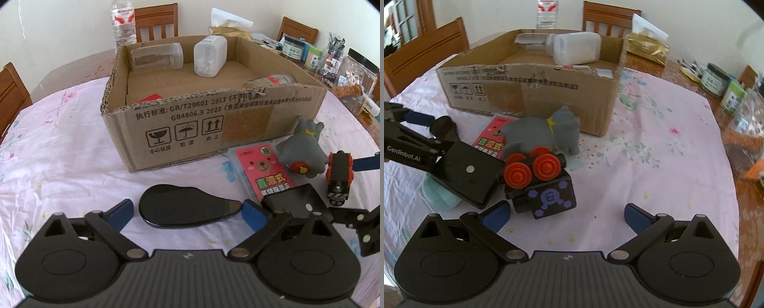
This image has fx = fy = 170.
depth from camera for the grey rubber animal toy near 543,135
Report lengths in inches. Around 6.0in
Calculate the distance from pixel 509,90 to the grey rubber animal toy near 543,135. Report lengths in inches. Around 3.0in
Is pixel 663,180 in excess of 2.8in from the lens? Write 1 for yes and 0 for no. 1
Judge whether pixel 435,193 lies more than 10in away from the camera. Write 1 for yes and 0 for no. 0
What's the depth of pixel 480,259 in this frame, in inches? Around 1.9in
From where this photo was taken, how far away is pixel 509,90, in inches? Around 7.1in
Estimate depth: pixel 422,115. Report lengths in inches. Around 7.3in
